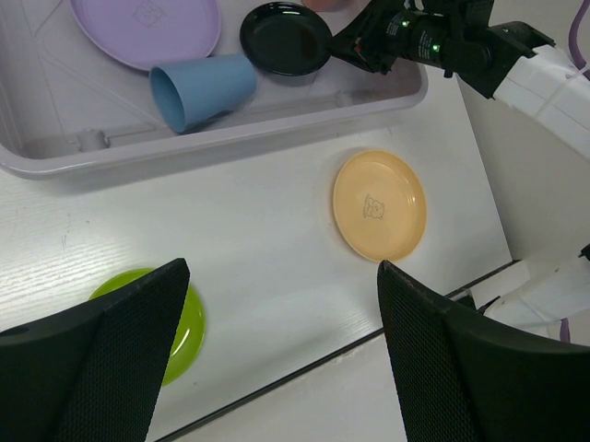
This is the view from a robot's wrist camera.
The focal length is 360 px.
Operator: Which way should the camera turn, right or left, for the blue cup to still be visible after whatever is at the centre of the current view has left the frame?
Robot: Left.
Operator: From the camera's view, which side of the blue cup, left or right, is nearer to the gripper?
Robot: Right.
